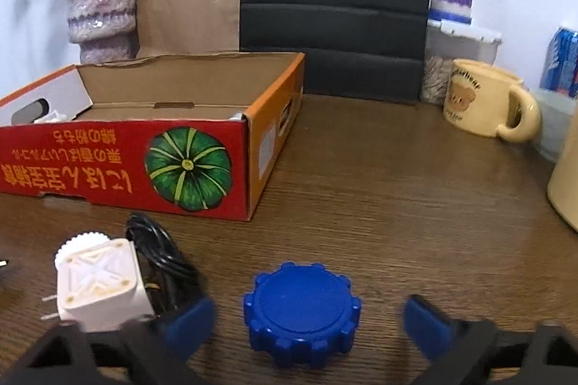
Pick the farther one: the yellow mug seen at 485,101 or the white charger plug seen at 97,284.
yellow mug
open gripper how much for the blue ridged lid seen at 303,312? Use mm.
52
